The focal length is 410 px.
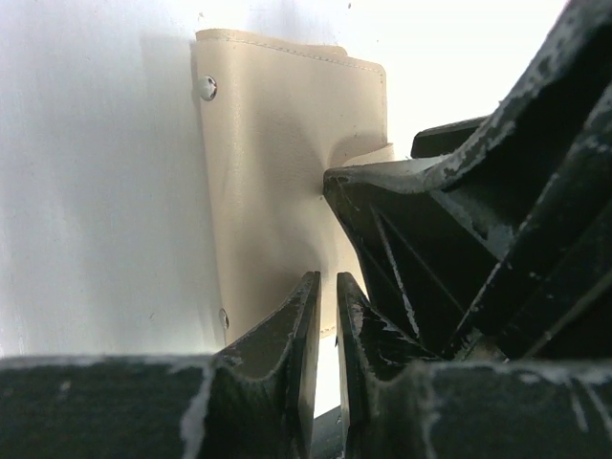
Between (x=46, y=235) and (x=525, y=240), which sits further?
(x=46, y=235)

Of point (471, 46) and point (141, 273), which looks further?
point (471, 46)

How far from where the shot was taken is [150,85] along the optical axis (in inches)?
4.83

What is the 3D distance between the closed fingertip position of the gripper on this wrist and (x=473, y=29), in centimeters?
18.5

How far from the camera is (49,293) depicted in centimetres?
10.9

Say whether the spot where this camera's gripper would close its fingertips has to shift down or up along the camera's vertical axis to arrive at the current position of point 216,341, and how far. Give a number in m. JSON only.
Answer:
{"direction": "down", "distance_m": 0.019}

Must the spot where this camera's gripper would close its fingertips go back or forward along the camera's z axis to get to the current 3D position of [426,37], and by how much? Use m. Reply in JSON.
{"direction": "forward", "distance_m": 0.057}

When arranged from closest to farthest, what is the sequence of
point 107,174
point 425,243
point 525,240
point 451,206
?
point 525,240 → point 451,206 → point 425,243 → point 107,174

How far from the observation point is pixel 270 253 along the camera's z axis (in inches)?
5.35

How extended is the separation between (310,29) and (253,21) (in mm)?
26

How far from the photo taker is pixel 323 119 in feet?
0.469

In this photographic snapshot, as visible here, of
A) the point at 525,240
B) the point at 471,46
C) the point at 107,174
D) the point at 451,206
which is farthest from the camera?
the point at 471,46

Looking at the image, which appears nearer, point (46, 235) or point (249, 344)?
point (249, 344)

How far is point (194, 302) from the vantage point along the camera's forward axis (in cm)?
13.5

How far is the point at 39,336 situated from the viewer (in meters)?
0.109

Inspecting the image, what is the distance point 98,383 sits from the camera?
33 millimetres

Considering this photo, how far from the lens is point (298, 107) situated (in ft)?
0.444

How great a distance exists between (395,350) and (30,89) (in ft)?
0.347

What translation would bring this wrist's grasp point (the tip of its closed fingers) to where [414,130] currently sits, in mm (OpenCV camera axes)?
(47, -69, 55)

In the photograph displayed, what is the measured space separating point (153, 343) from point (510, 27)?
283 millimetres

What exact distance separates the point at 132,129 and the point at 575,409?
122mm

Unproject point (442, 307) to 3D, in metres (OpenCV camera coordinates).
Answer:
(0.031, 0.018, 0.092)

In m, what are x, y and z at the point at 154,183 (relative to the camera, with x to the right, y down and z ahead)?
(-0.045, -0.014, 0.125)

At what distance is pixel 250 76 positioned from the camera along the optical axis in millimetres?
123

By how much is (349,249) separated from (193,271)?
0.194ft

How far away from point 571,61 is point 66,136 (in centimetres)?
11.4

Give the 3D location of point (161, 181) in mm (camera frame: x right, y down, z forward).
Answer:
(-43, -14, 126)
